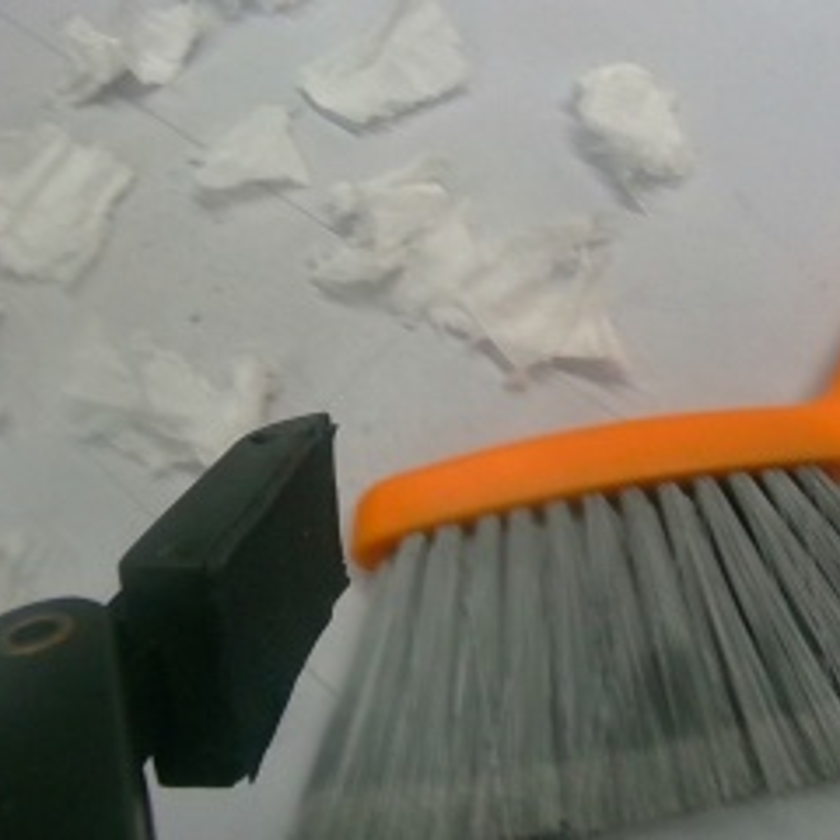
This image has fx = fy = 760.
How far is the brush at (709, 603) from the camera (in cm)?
14.6
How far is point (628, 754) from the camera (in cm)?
13.9
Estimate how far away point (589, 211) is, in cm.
22.5
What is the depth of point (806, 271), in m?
0.21
